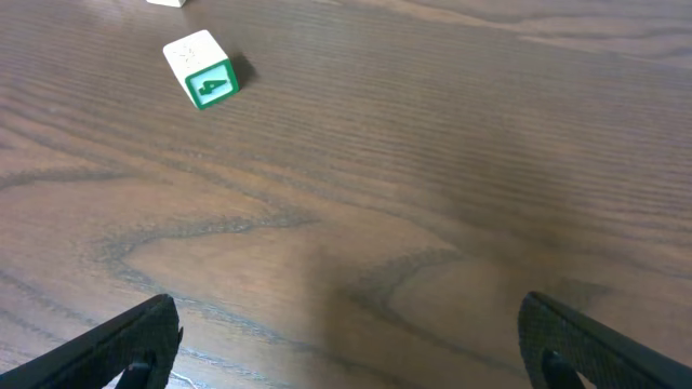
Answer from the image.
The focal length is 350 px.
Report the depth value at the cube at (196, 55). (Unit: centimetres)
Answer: 20.8 centimeters.
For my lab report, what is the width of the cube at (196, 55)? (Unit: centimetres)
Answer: 3.1 centimeters.
